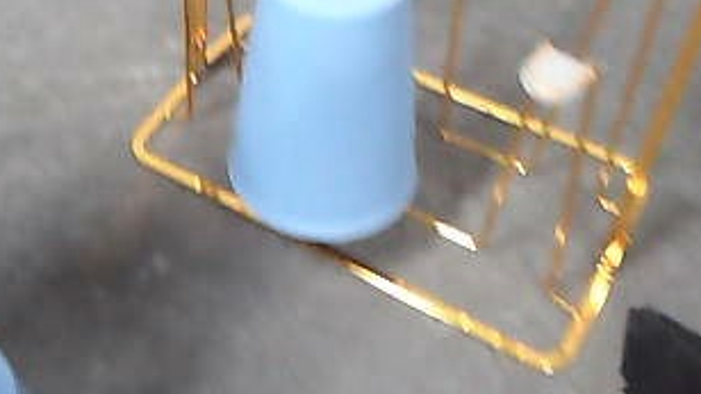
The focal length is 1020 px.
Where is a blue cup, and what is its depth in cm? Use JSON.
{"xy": [324, 165], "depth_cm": 40.6}
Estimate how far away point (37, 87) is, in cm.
55.4
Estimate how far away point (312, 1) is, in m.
0.373
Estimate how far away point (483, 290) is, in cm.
45.8
